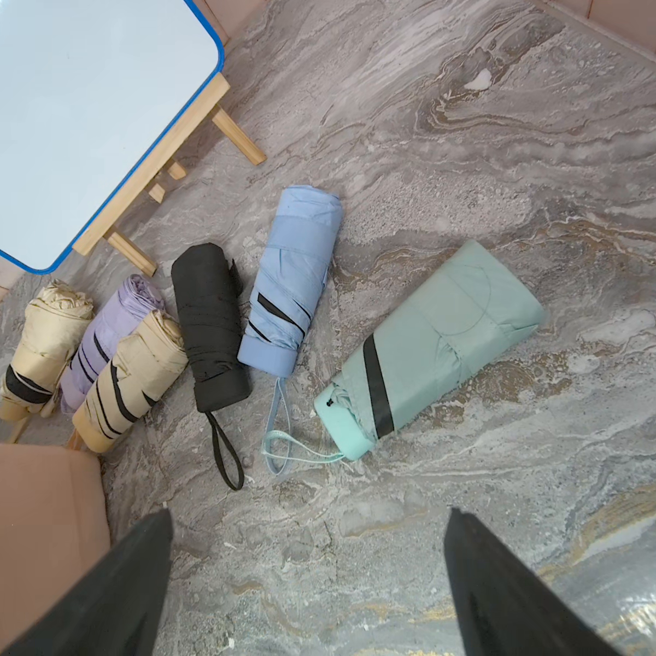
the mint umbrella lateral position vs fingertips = 3.1 in to the right
